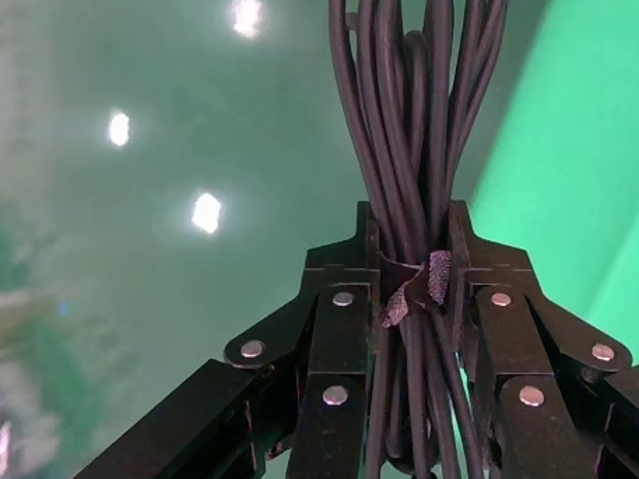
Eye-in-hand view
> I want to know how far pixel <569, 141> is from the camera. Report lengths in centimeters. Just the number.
37.5
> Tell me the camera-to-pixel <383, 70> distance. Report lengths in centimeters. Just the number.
14.1
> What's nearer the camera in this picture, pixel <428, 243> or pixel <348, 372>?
pixel <348, 372>
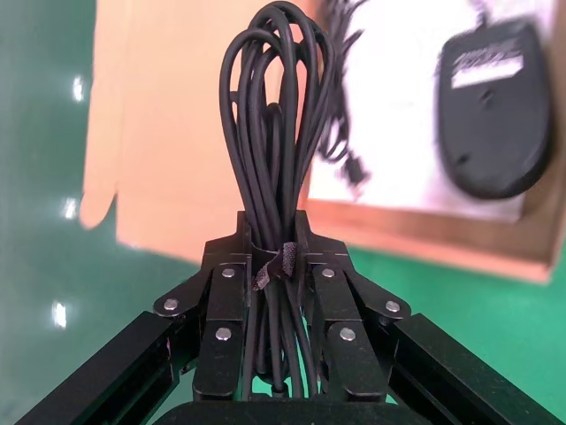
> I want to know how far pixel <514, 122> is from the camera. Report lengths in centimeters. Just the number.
22.2
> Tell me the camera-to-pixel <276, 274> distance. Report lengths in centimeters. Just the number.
14.9
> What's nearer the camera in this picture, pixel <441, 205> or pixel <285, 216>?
pixel <285, 216>
